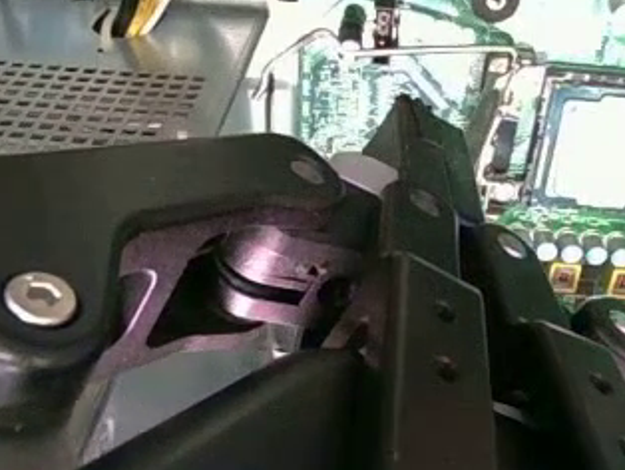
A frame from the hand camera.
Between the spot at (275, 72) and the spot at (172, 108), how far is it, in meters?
I get 0.060 m.
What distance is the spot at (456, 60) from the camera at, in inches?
That's 8.0 in.
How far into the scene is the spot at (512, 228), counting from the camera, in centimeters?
It's roughly 22.9 cm from the lens.
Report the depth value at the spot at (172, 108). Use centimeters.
I'd estimate 16.7 cm.
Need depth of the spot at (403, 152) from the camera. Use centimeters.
It's about 14.2 cm away.
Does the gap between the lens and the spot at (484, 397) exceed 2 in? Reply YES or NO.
YES
